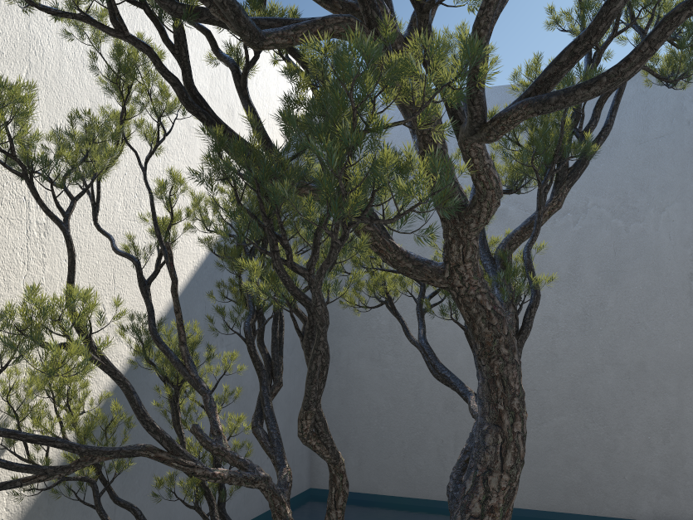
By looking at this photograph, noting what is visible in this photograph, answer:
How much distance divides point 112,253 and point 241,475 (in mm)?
1477

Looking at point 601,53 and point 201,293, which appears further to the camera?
point 201,293

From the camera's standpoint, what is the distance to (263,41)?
1.50 meters

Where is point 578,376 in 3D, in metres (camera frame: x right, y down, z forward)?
(1.45, 0.73, 4.63)

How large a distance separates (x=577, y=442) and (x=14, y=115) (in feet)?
13.1

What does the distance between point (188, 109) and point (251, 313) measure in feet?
2.95

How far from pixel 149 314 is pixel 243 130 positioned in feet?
7.37

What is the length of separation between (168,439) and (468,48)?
1266 mm

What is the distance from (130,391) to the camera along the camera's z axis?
1.87 meters

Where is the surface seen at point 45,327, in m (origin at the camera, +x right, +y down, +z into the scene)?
(-0.69, 0.15, 1.66)

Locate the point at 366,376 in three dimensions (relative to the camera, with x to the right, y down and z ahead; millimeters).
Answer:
(139, 812, 5094)

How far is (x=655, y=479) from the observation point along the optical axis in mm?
4428

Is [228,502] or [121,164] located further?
[228,502]

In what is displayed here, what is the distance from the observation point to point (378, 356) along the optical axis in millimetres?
5076

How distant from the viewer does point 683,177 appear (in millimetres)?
4534

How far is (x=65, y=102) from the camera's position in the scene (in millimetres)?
2918

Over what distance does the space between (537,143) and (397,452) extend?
323 centimetres

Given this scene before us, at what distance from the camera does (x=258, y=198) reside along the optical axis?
1535 mm

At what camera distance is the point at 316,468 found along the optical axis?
16.9 ft

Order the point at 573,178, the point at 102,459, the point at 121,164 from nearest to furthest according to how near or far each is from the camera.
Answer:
the point at 102,459 < the point at 573,178 < the point at 121,164

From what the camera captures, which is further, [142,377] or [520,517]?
[520,517]

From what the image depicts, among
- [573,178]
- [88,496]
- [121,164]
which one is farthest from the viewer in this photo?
[121,164]

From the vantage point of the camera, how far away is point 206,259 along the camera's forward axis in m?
3.90
